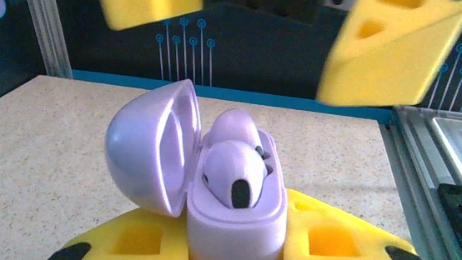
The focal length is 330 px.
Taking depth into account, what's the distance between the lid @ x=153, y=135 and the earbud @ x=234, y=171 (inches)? 0.7 inches
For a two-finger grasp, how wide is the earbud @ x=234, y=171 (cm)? 1.3 centimetres
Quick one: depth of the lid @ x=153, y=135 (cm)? 5.8 centimetres
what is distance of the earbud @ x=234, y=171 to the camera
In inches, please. 2.4 inches
